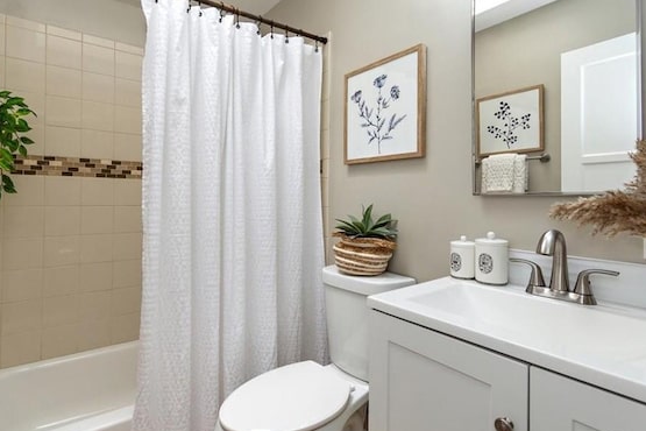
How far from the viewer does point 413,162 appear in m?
1.46

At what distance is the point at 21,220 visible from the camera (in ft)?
5.58

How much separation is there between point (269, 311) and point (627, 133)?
4.45 ft

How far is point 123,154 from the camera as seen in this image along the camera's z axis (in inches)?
78.9

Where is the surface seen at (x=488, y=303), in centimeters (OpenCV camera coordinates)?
(50, 26, 110)

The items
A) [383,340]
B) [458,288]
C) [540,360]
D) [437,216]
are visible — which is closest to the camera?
[540,360]

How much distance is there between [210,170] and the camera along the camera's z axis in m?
1.40

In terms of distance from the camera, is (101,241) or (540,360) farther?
(101,241)

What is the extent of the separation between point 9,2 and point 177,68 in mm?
1149

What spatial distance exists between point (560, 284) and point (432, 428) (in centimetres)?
54

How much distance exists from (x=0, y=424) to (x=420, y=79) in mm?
2376

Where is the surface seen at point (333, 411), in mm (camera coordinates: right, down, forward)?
(31, 627, 1142)

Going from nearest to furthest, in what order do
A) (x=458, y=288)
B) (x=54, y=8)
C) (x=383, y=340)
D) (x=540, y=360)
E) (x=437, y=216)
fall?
(x=540, y=360), (x=383, y=340), (x=458, y=288), (x=437, y=216), (x=54, y=8)

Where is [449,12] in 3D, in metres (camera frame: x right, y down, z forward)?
(0.47, -0.75, 1.33)

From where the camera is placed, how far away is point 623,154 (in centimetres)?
97

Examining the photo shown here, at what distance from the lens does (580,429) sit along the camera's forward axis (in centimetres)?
62

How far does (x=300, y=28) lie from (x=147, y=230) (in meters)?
1.47

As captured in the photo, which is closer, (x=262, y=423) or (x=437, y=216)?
(x=262, y=423)

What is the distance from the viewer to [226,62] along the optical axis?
1.46 metres

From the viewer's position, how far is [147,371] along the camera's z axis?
1.28 meters

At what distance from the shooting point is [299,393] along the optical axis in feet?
4.05

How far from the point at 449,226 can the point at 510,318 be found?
396mm

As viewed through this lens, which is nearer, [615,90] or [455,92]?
[615,90]
